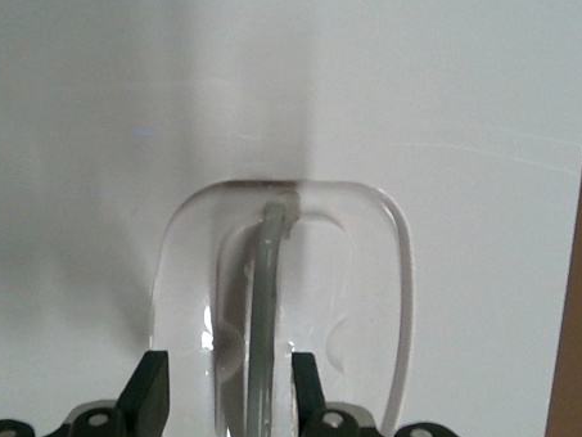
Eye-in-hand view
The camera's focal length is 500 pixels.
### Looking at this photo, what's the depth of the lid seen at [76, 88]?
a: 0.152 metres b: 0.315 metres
a

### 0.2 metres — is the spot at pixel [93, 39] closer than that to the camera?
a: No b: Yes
b

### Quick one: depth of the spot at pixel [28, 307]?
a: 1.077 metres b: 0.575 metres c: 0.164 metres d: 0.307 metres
c

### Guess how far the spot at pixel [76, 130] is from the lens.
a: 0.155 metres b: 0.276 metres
a

